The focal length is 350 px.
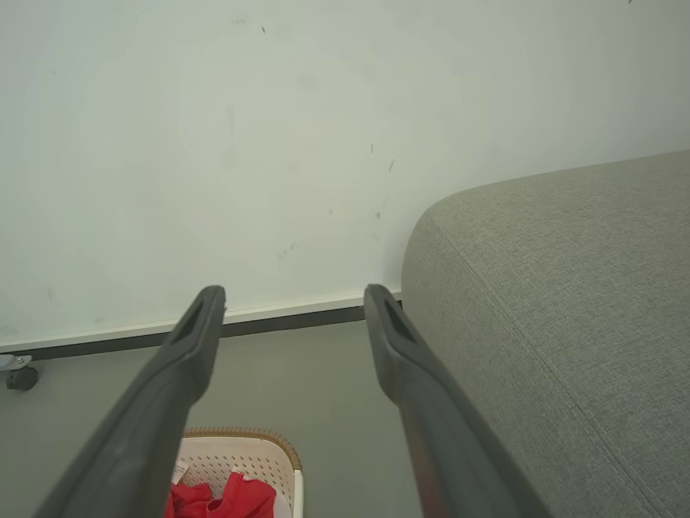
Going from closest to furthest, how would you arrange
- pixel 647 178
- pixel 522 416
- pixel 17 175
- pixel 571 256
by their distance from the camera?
pixel 522 416
pixel 571 256
pixel 647 178
pixel 17 175

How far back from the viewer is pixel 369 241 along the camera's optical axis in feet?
2.324

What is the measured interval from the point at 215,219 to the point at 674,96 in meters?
0.826

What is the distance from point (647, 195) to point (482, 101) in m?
0.299

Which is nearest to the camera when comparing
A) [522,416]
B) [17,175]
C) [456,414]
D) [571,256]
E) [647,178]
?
[456,414]

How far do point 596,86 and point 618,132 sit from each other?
0.314ft

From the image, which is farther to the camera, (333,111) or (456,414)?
(333,111)

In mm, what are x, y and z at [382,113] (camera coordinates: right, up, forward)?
(61, 241, 604)

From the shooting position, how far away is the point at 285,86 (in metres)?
0.572

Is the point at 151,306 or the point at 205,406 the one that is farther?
the point at 151,306

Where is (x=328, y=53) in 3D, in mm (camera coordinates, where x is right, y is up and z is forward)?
(-26, 317, 556)

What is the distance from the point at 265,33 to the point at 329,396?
24.18 inches

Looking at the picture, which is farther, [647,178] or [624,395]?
[647,178]

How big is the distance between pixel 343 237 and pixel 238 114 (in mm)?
289

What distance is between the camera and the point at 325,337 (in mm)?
767

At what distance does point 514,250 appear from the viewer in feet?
1.220

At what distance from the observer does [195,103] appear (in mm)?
569

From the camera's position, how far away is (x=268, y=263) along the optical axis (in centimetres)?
71.3

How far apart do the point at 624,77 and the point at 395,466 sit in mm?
720

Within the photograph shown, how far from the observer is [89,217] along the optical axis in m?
0.637

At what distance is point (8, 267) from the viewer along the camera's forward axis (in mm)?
667

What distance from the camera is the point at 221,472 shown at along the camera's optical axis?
45.6 centimetres

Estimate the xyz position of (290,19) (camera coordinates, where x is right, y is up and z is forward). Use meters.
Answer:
(-0.082, 0.357, 0.531)
